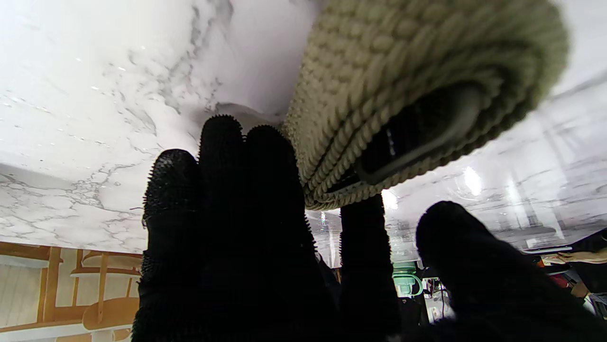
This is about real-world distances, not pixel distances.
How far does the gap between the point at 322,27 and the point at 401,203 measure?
20.7 cm

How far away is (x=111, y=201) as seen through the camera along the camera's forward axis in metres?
0.209

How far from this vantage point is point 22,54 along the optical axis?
81 millimetres

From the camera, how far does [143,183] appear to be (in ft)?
0.589

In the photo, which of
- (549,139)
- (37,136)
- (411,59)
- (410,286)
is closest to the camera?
(411,59)

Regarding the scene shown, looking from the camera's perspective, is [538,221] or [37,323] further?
[37,323]

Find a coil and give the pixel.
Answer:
(417, 95)

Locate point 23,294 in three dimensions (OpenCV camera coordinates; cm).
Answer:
(-46.7, 20.6, 43.1)

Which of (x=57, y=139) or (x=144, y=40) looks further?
(x=57, y=139)

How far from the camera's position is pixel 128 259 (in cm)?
61.3

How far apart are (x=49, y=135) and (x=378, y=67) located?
0.151 meters

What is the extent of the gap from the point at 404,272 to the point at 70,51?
3.075 ft

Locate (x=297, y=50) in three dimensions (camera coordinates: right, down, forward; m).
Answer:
(0.000, -0.041, 0.085)

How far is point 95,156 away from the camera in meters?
0.143

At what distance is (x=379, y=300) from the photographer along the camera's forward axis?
0.358 ft

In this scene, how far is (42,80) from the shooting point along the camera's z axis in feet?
0.300

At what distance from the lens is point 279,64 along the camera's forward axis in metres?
0.090

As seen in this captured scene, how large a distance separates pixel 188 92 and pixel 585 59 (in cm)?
14.8
